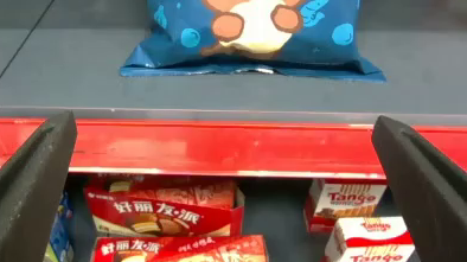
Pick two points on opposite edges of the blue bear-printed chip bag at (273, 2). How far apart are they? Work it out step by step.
Physical size ≈ 16.0 cm
Edge pixels: (147, 2), (359, 2)
Apparent size = 359 - 147 = 212 px
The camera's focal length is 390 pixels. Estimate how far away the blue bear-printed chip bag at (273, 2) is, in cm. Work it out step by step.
Distance = focal length * physical size / apparent size = 390 * 16.0 / 212 = 29.4 cm
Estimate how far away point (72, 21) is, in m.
0.39
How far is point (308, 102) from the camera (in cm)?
28.8
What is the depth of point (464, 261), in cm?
8.0
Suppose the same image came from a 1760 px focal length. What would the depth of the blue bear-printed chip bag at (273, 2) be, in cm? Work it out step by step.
Distance = focal length * physical size / apparent size = 1760 * 16.0 / 212 = 132.8 cm
